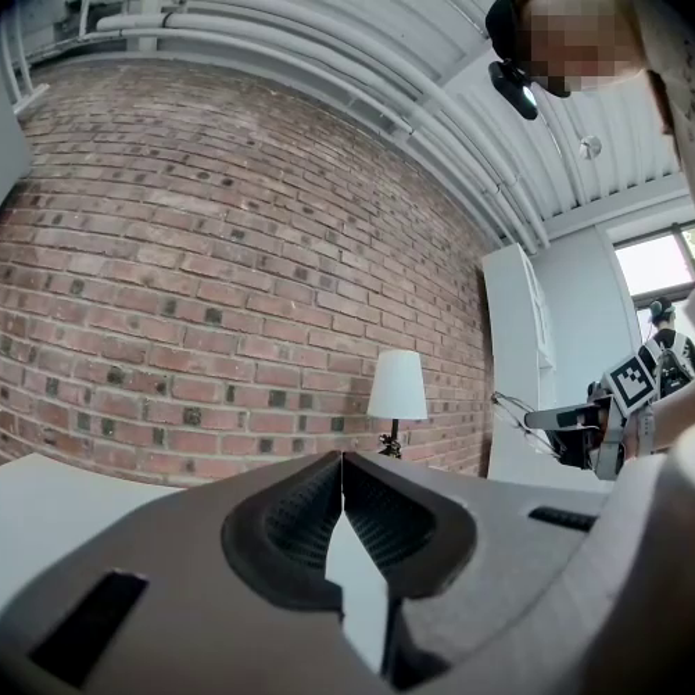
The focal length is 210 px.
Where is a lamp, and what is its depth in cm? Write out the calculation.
Location: (397, 390)
Edge pixels: (369, 403), (425, 403)
Apparent size = 425 - 369 = 56 px
True size ≈ 14.2 cm
Distance from the camera = focal length × true size / apparent size = 210 × 14.2 / 56 = 53.2 cm
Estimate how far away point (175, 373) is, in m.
0.391
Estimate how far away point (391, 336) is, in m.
0.716
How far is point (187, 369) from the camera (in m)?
0.405
